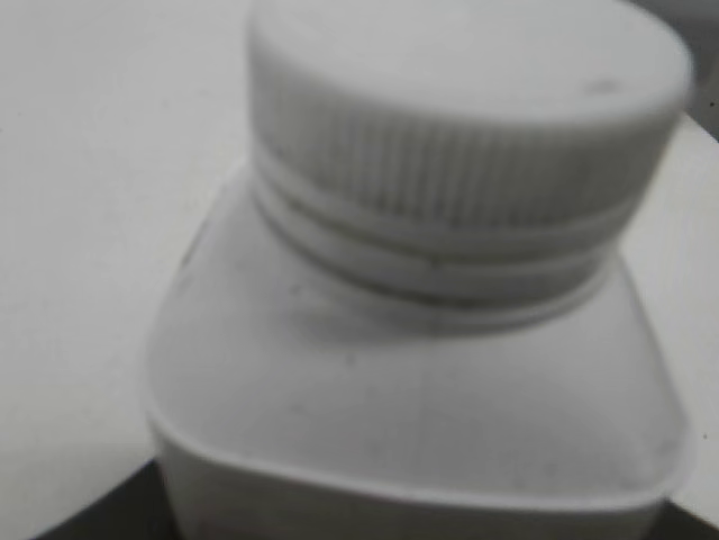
I want the one farther from the camera, point (45,315) or point (688,493).
Point (45,315)
What distance separates point (137,225) from the camera?
0.241 m
How far is point (704,365) away from point (45,315)?
0.228 m
